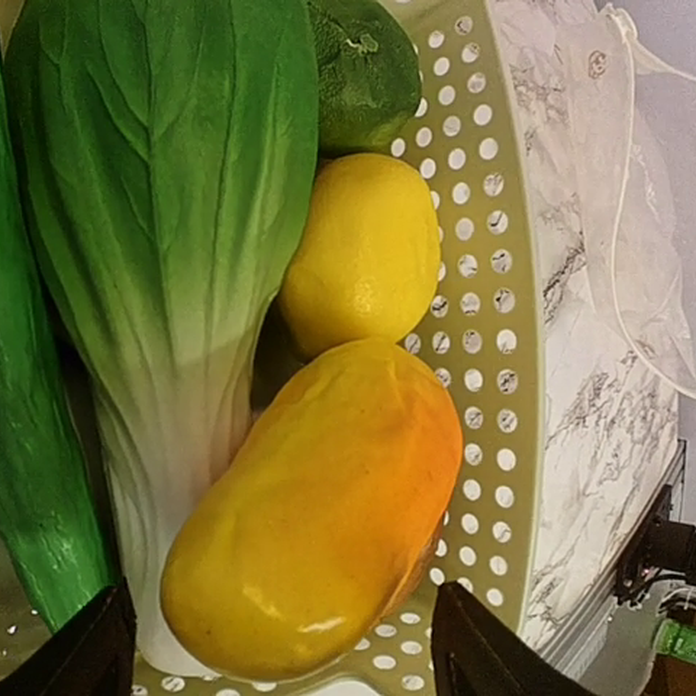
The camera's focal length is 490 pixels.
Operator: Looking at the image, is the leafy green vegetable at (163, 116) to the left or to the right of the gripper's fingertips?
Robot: left
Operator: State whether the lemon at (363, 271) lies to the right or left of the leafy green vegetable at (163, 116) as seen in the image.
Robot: right
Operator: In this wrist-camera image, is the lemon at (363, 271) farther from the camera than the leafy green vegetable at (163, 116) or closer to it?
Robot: farther
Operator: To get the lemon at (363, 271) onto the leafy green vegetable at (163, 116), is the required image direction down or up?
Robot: up
